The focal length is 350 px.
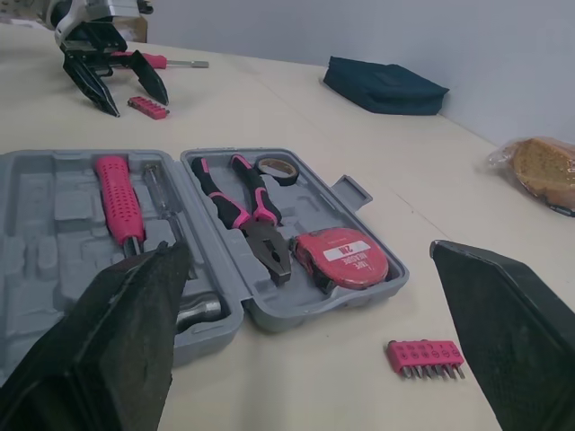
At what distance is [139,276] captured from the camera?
0.232 ft

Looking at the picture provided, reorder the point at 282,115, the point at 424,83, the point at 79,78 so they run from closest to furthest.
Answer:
the point at 79,78
the point at 282,115
the point at 424,83

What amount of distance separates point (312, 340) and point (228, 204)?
0.391 ft

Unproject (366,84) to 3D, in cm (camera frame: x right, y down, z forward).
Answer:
(14.4, -23.9, 65.1)

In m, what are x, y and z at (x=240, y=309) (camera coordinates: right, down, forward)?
(-0.026, 0.052, 0.193)

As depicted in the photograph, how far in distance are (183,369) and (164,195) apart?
14.0 cm

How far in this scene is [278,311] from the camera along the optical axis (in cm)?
19.9

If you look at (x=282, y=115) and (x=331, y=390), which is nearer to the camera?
(x=331, y=390)

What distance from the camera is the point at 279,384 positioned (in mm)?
184

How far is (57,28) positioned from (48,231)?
288 mm

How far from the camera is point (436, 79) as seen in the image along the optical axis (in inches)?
30.61

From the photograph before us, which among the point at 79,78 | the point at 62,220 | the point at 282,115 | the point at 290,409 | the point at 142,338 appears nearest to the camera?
the point at 142,338

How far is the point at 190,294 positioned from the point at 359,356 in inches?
4.23

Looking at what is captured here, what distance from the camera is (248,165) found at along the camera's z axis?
0.320m

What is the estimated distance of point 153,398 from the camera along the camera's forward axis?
0.070 meters

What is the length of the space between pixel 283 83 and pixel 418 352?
1.868 feet

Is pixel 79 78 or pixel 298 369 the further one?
pixel 79 78

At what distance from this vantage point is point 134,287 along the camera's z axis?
0.220ft

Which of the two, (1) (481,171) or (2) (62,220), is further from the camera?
(1) (481,171)

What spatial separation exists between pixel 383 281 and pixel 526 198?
0.375 meters

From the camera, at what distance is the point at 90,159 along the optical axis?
277 mm

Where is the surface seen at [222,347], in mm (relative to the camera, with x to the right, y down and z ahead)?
(-35, 71, 187)

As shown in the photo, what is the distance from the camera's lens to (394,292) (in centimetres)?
24.3
